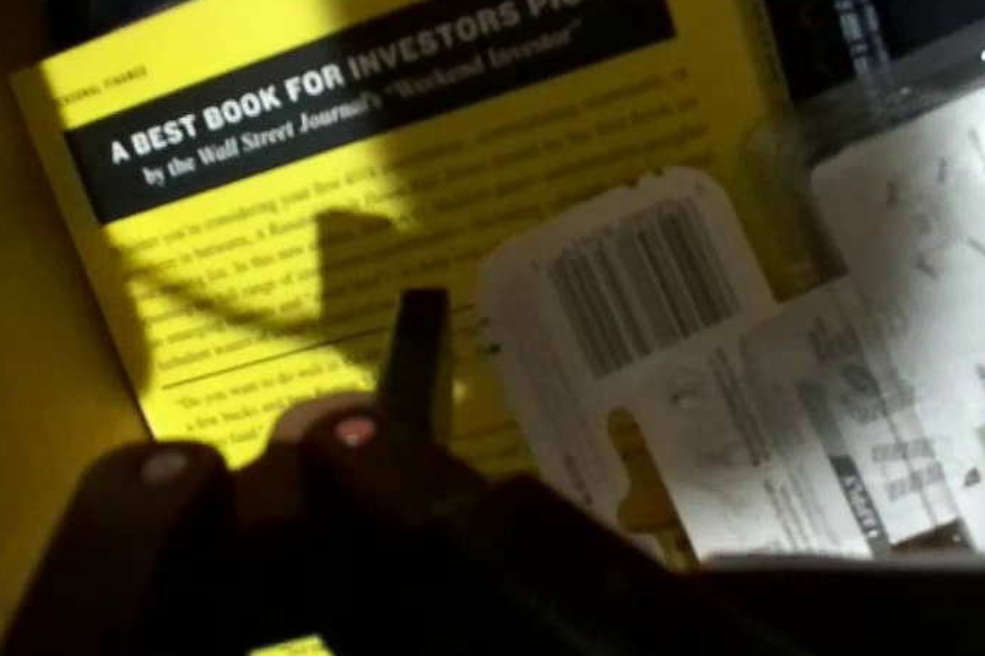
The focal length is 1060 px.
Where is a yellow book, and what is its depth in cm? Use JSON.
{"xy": [329, 128], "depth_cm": 19.5}
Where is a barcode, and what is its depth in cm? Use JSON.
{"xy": [638, 280], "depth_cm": 18.6}
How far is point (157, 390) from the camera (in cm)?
21.6
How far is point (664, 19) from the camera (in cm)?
17.8
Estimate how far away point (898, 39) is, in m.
0.203
